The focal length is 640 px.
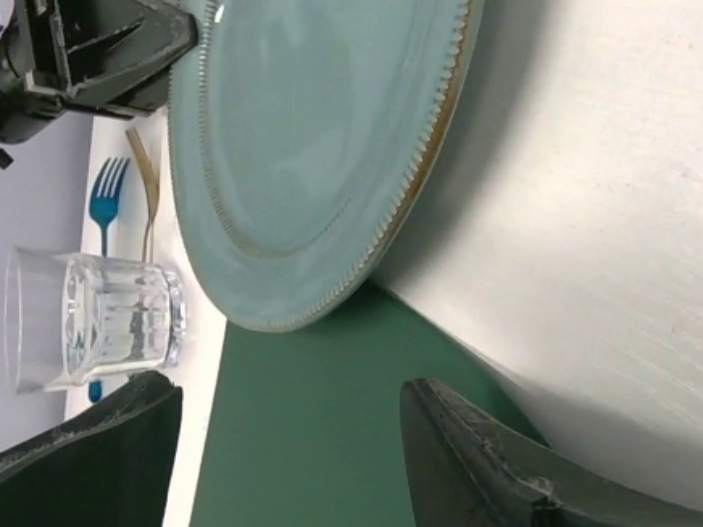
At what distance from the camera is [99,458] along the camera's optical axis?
87 mm

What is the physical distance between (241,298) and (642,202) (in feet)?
0.499

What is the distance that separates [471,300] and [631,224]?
4.5 cm

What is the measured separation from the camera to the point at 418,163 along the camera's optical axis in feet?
0.538

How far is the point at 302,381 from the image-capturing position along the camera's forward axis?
0.760 ft

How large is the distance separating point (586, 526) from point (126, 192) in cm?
44.2

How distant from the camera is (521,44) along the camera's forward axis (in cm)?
16.2

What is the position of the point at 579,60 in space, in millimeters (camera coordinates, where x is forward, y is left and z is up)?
(149, -51, 45)

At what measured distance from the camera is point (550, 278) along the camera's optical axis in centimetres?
15.1

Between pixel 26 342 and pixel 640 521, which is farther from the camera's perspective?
pixel 26 342

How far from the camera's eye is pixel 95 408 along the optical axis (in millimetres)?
108

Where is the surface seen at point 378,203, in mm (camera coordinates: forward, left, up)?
(181, -8, 16)

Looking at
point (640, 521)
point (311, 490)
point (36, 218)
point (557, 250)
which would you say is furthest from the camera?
point (36, 218)

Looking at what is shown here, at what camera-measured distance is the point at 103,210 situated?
0.471 m

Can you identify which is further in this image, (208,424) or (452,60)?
(208,424)

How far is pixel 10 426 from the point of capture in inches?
27.16

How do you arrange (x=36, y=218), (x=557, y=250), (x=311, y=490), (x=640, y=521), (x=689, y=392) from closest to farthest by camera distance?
(x=640, y=521) < (x=689, y=392) < (x=557, y=250) < (x=311, y=490) < (x=36, y=218)

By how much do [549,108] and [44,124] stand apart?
1.169ft

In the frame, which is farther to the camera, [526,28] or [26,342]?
[26,342]

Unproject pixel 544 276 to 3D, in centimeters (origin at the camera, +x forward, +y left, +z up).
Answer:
(15.3, -4.5, -0.4)

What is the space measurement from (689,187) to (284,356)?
15.5 cm

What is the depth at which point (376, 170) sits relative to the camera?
18.7cm

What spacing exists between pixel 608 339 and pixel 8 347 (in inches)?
12.61
